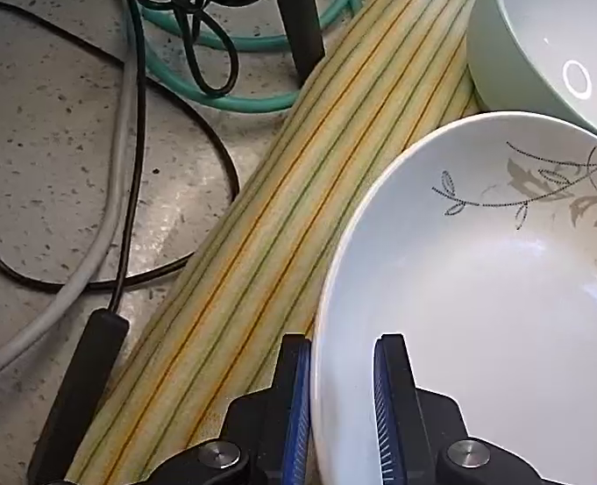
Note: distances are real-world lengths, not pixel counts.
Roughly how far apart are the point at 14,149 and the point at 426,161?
168 mm

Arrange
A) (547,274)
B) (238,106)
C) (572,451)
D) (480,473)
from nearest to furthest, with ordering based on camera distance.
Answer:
(480,473) → (572,451) → (547,274) → (238,106)

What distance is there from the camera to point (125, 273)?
19.6 cm

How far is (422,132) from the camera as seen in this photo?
9.00 inches

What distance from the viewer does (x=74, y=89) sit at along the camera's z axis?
0.725 feet

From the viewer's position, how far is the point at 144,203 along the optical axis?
21.6 cm

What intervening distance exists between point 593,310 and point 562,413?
0.144 ft

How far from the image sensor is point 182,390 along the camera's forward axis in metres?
0.168

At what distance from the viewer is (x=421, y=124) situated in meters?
0.230

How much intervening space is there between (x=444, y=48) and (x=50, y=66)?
19.2 centimetres

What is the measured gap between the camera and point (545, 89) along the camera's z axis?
0.181m

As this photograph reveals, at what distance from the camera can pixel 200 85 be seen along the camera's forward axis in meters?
0.209

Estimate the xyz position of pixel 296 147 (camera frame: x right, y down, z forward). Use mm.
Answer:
(-1, -36, 204)

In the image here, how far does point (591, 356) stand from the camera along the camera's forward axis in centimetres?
17.7

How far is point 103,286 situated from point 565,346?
17.2 cm

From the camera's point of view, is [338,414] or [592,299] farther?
[592,299]

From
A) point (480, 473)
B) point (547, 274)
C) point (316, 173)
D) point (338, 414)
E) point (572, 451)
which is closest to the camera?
point (480, 473)

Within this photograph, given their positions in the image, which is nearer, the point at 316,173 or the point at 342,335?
the point at 342,335

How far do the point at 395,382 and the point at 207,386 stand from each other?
0.088 m

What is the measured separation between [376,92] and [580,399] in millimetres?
150

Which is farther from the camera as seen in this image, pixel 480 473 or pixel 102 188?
pixel 102 188

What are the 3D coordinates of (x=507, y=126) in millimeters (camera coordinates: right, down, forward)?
(68, -38, 164)

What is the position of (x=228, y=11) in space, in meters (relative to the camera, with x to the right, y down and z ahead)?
(-0.038, -0.120, 0.262)
